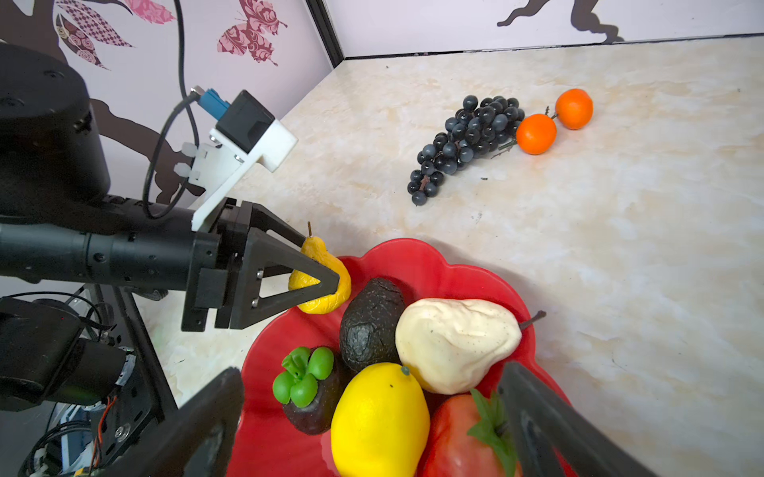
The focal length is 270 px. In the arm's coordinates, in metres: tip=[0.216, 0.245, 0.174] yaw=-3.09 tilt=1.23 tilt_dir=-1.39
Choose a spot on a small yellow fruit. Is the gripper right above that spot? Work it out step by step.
Small yellow fruit: at (380, 421)
Spot straight below the gripper: (433, 431)
Error right in the image ≈ -0.029 m
Error up in the image ≈ 0.002 m
Image right, in the arm's axes = (cos(yaw), sin(yaw)) = (cos(-3.09), sin(-3.09)) = (-0.999, -0.052)
Image up, in the arm's axes = (-sin(yaw), cos(yaw)) = (0.052, -0.999)
Move = error right × image right + error up × image up = -0.029 × (-0.999, -0.052) + 0.002 × (0.052, -0.999) = (0.029, 0.000) m
New position = tip + move = (0.216, 0.245) + (0.029, 0.000) = (0.245, 0.245) m
Distance to move = √(0.029² + 0.000²) = 0.029 m
Lined up (within 0.02 m)? 0.029 ≥ 0.02, so no
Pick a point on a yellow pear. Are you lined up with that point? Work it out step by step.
Yellow pear: at (327, 303)
Spot straight below the gripper: (433, 431)
Error right in the image ≈ -0.077 m
Error up in the image ≈ 0.086 m
Image right, in the arm's axes = (cos(yaw), sin(yaw)) = (cos(-3.09), sin(-3.09)) = (-0.999, -0.052)
Image up, in the arm's axes = (-sin(yaw), cos(yaw)) = (0.052, -0.999)
Move = error right × image right + error up × image up = -0.077 × (-0.999, -0.052) + 0.086 × (0.052, -0.999) = (0.081, -0.082) m
New position = tip + move = (0.216, 0.245) + (0.081, -0.082) = (0.297, 0.163) m
Distance to move = √(0.081² + (-0.082)²) = 0.115 m
Lined up (within 0.02 m)? 0.115 ≥ 0.02, so no
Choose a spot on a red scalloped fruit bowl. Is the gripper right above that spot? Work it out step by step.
Red scalloped fruit bowl: at (274, 449)
Spot straight below the gripper: (433, 431)
Error right in the image ≈ -0.138 m
Error up in the image ≈ -0.004 m
Image right, in the arm's axes = (cos(yaw), sin(yaw)) = (cos(-3.09), sin(-3.09)) = (-0.999, -0.052)
Image up, in the arm's axes = (-sin(yaw), cos(yaw)) = (0.052, -0.999)
Move = error right × image right + error up × image up = -0.138 × (-0.999, -0.052) + (-0.004) × (0.052, -0.999) = (0.138, 0.011) m
New position = tip + move = (0.216, 0.245) + (0.138, 0.011) = (0.354, 0.256) m
Distance to move = √(0.138² + 0.011²) = 0.138 m
Lined up (within 0.02 m)? 0.138 ≥ 0.02, so no
